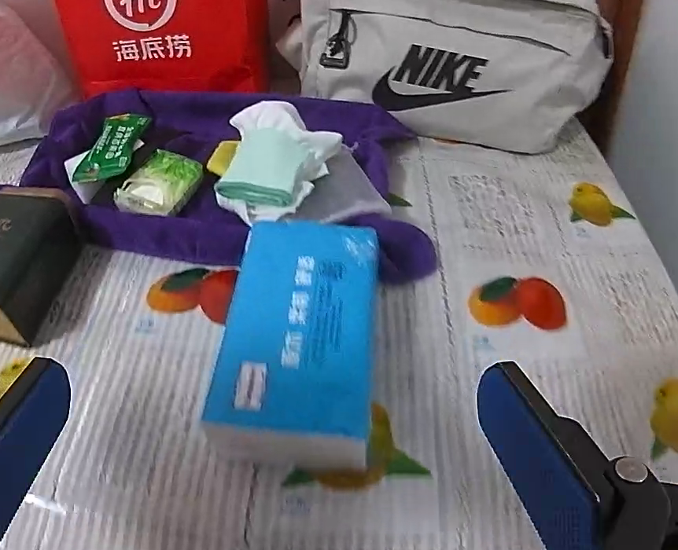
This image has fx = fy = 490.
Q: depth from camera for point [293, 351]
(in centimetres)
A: 26.4 centimetres
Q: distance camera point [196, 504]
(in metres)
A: 0.255 metres
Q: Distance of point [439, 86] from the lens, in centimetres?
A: 45.8 centimetres
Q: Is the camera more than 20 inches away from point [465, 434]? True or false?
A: false
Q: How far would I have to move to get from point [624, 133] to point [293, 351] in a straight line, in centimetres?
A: 62.1 centimetres
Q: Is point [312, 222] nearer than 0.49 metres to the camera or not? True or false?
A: true
